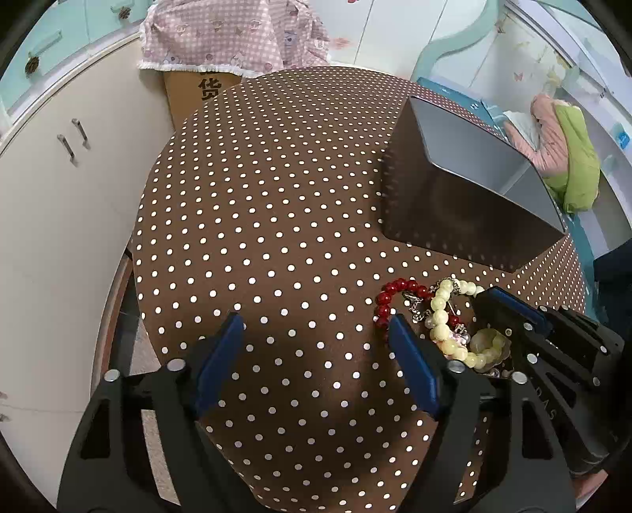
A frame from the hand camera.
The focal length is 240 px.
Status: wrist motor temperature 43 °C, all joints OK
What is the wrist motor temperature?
The wrist motor temperature is 43 °C.

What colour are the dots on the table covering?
The dots are white.

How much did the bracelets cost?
The photo can't show what the bracelets cost.

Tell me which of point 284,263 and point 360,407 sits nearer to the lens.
Comparing point 284,263 with point 360,407, the nearer to the camera is point 360,407.

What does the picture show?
A wide-angle view shows black and blue grippers over a table with a polka-dot cloth, holding beaded bracelets and a dark open box, with pale cabinets nearby.

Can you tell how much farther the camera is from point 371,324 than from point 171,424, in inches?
Behind point 171,424, at a greater camera distance, sits point 371,324, by 3.5 inches.

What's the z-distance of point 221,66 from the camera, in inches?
Measured from the camera, point 221,66 is 24.7 inches away.

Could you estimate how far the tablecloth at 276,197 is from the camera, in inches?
In this image, the depth of the tablecloth at 276,197 is roughly 6.5 inches.

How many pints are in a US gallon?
Eight pints

